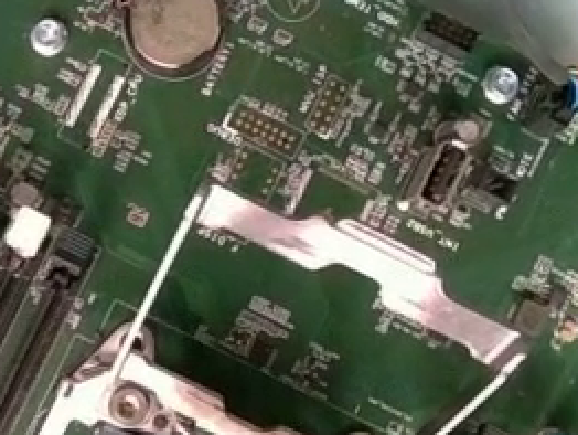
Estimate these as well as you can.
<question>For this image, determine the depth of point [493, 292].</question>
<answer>It's roughly 8.0 inches from the lens.</answer>
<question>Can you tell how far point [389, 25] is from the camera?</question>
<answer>About 8.0 inches from the camera.</answer>
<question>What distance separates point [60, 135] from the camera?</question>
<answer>That's 7.5 inches.</answer>
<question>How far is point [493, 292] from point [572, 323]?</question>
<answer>Just about 0.8 inches.</answer>
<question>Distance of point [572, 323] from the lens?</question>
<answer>About 8.0 inches from the camera.</answer>
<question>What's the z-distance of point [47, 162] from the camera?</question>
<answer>Its depth is about 7.5 inches.</answer>
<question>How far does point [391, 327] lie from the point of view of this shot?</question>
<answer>Roughly 7.8 inches from the viewpoint.</answer>
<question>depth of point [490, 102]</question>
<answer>Looks like 8.1 inches.</answer>
